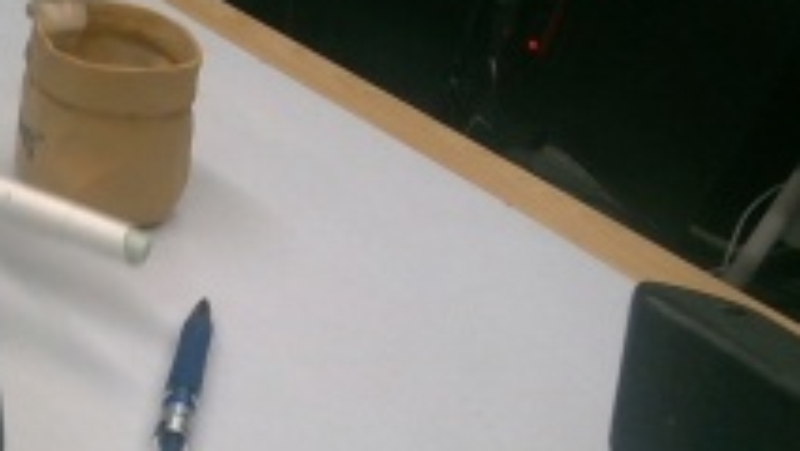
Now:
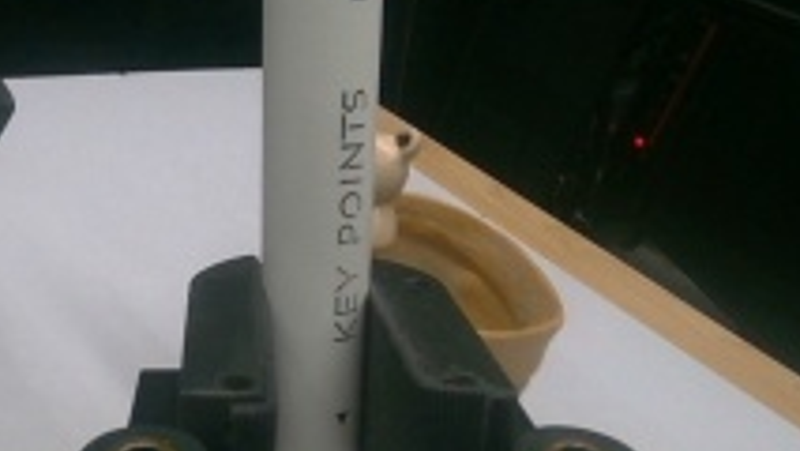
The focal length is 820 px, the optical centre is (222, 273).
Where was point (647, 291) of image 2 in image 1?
[410, 116]
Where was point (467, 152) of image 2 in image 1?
[356, 59]
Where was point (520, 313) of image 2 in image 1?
[187, 76]
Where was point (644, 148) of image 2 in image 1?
[538, 51]
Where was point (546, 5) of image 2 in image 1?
out of view
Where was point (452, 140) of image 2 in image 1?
[340, 49]
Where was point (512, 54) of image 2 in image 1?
out of view
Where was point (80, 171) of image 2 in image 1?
out of view
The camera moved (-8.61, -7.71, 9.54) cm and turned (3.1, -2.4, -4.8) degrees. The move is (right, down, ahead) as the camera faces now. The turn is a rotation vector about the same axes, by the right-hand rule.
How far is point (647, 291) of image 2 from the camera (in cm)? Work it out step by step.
In image 1: (410, 116)
Lens distortion: small
With the camera's turn undone = (410, 116) rotated by (-3.1, 2.4, 4.8) degrees = (455, 178)
Disparity in x = 455 − 647 = -192 px
Pixels from centre = 455 − 222 = 233 px
Depth = (focal length × move right − pixels from centre × move ahead) / disparity = (820 × (-8.61) − 233 × 9.54) / (-192) = (-7060.2 − 2222.82) / (-192) = -9283.02 / (-192) = 48.3 cm
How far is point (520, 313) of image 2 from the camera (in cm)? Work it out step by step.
In image 1: (187, 76)
Lens distortion: small
With the camera's turn undone = (187, 76) rotated by (-3.1, 2.4, 4.8) degrees = (236, 122)
Disparity in x = 236 − 520 = -284 px
Pixels from centre = 236 − 222 = 14 px
Depth = (focal length × move right − pixels from centre × move ahead) / disparity = (820 × (-8.61) − 14 × 9.54) / (-284) = (-7060.2 − 133.56) / (-284) = -7193.76 / (-284) = 25.3 cm
